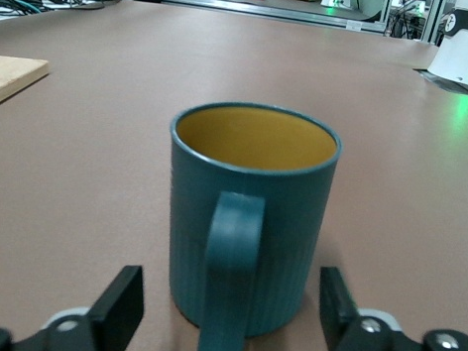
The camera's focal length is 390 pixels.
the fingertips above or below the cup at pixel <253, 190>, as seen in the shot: Below
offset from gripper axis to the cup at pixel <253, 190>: Right: 0.9cm; up: 4.2cm
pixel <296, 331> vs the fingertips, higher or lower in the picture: Lower
